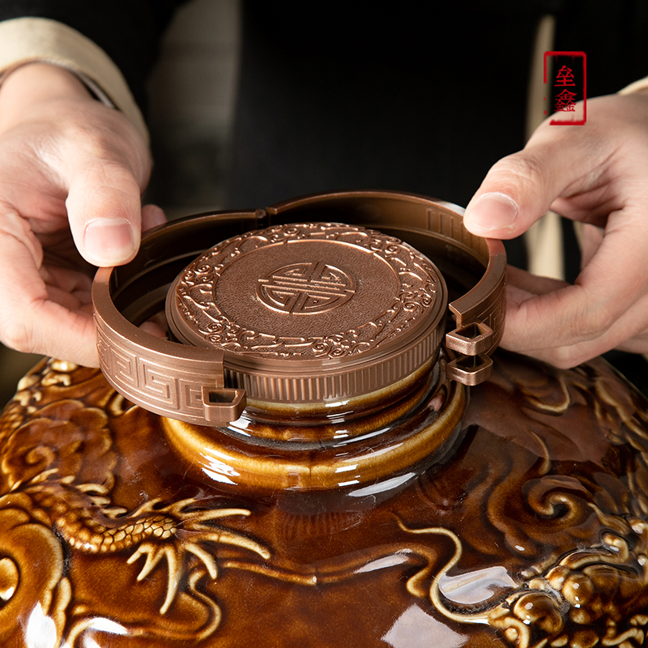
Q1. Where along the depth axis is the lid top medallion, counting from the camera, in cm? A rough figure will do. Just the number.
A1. 34

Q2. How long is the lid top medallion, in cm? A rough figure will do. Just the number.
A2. 9

